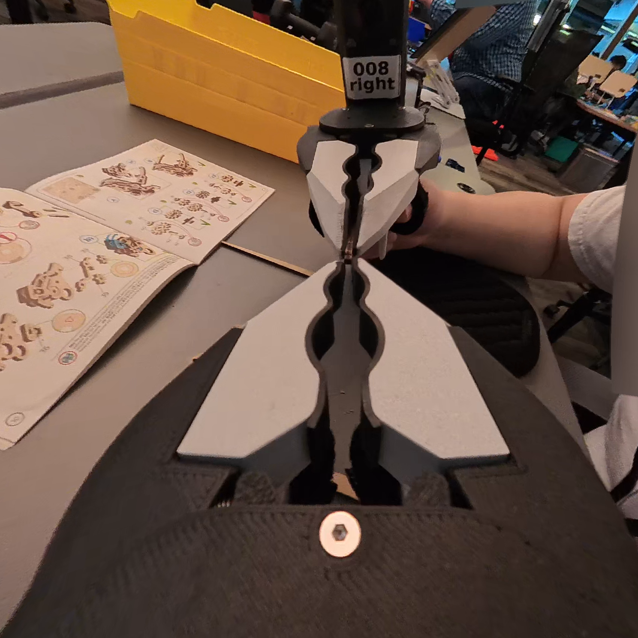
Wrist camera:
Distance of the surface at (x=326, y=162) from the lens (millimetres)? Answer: around 191 millimetres
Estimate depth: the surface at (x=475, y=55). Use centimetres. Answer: around 153.2 centimetres
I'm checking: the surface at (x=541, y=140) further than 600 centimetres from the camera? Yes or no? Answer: no
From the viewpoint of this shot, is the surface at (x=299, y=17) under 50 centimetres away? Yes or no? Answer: no
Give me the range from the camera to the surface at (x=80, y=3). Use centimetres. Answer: around 283.7 centimetres
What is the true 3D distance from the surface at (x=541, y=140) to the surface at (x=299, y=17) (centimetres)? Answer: around 438.7 centimetres
